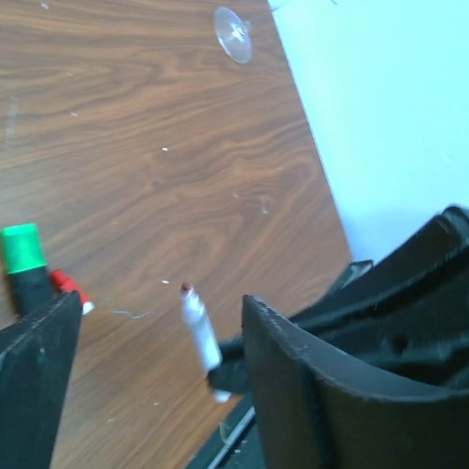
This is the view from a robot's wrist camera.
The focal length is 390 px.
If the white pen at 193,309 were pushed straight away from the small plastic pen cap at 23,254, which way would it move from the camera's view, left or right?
Right

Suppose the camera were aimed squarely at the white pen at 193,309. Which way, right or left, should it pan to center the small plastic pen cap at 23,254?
Left

